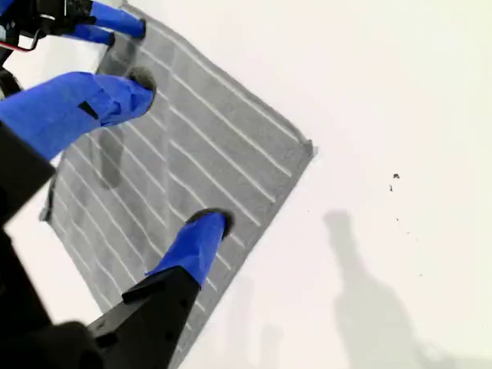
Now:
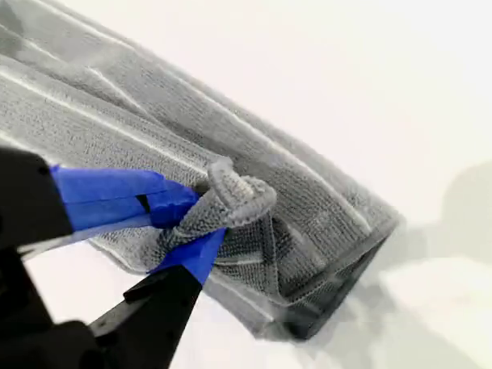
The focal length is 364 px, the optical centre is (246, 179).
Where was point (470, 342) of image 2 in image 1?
[367, 346]
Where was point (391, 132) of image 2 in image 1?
[336, 172]
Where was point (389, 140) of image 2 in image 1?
[334, 177]
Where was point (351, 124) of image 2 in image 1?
[313, 163]
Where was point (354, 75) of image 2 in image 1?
[320, 132]
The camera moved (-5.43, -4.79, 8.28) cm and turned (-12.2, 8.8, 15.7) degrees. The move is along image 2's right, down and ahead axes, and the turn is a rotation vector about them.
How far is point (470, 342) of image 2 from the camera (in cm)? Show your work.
In image 1: (367, 346)
Lens distortion: small
Without the rotation = (367, 346) rotated by (12.2, -8.8, -15.7) degrees = (329, 228)
Parallax in x = 329 - 470 = -141 px
Pixels from centre = 329 - 246 = 83 px
Depth = (focal length * move right - pixels from centre * move ahead) / parallax = (364 * (-5.43) - 83 * 8.28) / (-141) = (-1976.52 - 687.24) / (-141) = -2663.76 / (-141) = 18.9 cm
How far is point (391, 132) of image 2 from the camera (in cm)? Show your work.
In image 1: (336, 172)
Lens distortion: small
Without the rotation = (336, 172) rotated by (12.2, -8.8, -15.7) degrees = (265, 78)
Parallax in x = 265 - 391 = -126 px
Pixels from centre = 265 - 246 = 19 px
Depth = (focal length * move right - pixels from centre * move ahead) / parallax = (364 * (-5.43) - 19 * 8.28) / (-126) = (-1976.52 - 157.32) / (-126) = -2133.84 / (-126) = 16.9 cm
